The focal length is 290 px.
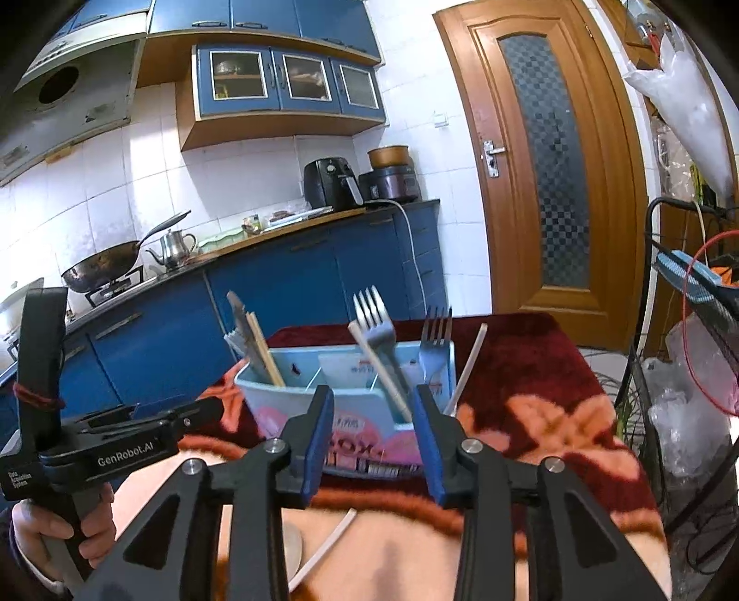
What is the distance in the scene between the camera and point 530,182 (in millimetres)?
1019

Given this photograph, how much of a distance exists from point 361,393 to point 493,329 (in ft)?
1.047

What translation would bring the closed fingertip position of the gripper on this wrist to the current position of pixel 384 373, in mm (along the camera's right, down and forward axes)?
(11, 8, 112)

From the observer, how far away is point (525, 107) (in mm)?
852

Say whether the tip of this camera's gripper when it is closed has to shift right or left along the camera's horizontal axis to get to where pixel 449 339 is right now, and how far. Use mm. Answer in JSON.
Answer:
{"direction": "right", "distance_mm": 63}

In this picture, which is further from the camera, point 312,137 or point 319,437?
point 312,137

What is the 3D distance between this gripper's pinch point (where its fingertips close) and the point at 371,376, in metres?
0.127

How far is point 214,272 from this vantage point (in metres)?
0.689

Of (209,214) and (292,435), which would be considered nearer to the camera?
(292,435)

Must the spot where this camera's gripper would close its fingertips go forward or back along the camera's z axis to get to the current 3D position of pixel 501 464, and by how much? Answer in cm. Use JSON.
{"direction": "back", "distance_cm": 6.1}

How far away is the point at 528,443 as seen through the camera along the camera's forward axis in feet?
0.764

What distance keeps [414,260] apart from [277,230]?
770 millimetres

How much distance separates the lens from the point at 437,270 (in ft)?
5.080

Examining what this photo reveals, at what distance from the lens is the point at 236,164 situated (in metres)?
1.097

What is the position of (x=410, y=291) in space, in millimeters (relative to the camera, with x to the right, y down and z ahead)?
(199, -148, 1377)

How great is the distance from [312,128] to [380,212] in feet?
2.210

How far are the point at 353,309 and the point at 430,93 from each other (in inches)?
48.92

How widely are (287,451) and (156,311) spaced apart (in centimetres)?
73.1

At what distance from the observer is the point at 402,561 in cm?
14.9

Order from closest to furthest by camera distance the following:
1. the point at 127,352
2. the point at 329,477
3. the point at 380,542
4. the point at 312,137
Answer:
1. the point at 380,542
2. the point at 329,477
3. the point at 127,352
4. the point at 312,137

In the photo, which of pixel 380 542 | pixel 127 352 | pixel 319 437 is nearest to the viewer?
pixel 319 437

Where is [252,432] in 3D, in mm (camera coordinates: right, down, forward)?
(-153, 145, 328)

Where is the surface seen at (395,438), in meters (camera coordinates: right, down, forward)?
(0.019, 0.090, 0.205)

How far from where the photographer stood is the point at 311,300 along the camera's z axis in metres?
0.958

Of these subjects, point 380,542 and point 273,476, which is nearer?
point 273,476

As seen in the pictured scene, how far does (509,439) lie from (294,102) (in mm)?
1359

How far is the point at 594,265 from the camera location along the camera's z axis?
0.991 metres
